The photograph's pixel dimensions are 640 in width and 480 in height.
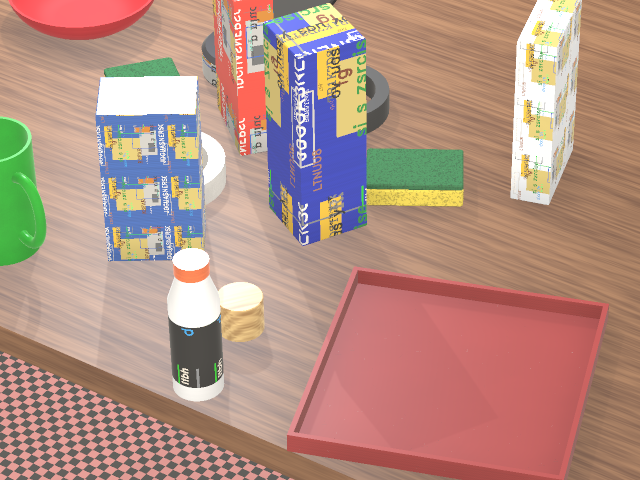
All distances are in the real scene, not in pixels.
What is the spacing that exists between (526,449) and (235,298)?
293mm

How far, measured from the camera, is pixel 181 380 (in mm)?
2003

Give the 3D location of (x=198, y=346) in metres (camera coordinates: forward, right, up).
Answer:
(1.975, -0.101, -0.088)

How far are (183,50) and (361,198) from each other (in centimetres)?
35.4

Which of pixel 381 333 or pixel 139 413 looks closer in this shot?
pixel 381 333

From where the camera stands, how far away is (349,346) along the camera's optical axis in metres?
2.061

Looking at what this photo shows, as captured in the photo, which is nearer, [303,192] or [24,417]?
[303,192]

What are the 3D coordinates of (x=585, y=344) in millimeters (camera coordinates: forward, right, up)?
(2058, 229, -90)

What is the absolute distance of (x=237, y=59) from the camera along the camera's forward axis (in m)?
2.226

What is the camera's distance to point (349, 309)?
2101 millimetres

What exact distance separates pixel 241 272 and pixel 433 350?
0.671ft

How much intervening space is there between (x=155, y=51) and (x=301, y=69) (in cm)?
41.2

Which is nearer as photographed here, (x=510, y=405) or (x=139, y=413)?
(x=510, y=405)

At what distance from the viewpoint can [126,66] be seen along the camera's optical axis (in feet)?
7.777

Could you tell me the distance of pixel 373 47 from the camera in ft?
8.014

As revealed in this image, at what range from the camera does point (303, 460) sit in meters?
1.955

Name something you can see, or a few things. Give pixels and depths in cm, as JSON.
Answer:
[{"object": "tray", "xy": [451, 379], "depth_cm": 202.5}, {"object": "box", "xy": [316, 123], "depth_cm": 210.5}]

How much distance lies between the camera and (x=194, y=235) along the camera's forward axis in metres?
2.148
